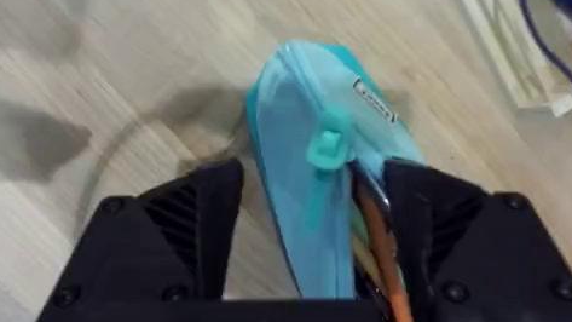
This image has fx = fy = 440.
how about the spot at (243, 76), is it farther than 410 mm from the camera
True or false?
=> False.
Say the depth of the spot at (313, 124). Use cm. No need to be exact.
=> About 21 cm.
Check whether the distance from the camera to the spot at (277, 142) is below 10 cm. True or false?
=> False.
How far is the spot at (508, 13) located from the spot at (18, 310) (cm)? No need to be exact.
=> About 37 cm.
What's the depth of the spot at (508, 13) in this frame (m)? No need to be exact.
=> About 0.29 m.
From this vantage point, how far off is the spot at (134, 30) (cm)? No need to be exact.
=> About 28 cm.
